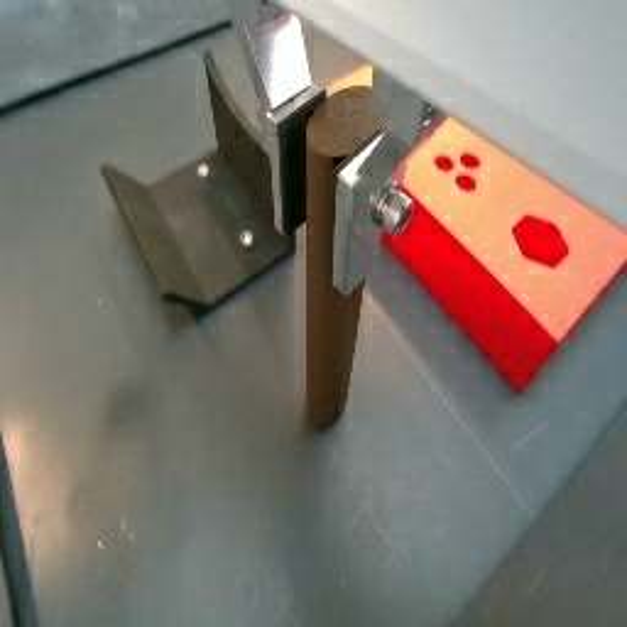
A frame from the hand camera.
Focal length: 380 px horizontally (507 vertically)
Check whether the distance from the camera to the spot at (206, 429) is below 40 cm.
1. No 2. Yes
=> 2. Yes
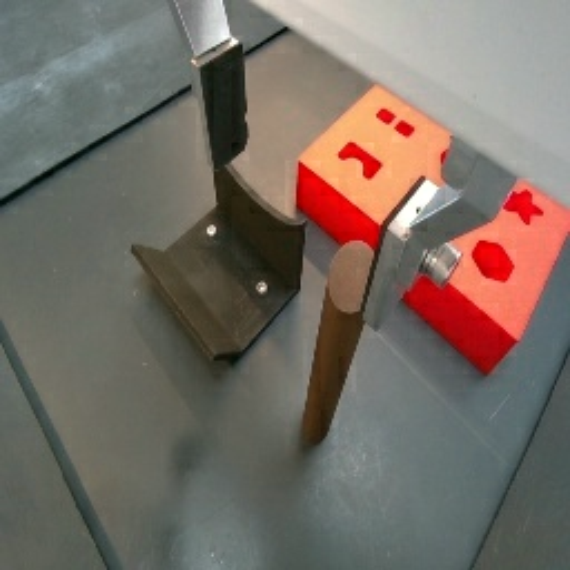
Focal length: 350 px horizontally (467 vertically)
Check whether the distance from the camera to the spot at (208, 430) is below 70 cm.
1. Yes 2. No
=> 1. Yes
